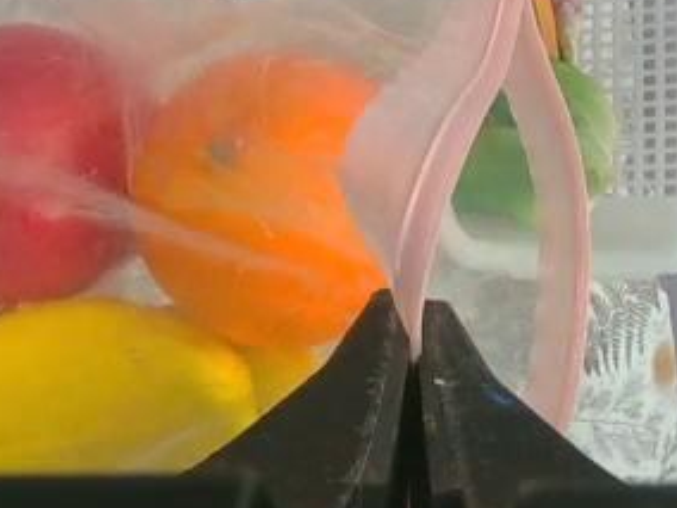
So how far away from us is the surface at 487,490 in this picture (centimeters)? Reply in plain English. That's 7.4 centimeters.
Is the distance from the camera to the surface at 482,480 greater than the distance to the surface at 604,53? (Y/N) N
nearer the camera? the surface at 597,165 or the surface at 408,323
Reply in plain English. The surface at 408,323, I think.
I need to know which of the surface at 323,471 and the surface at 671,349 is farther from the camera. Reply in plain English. The surface at 671,349, it's more distant.
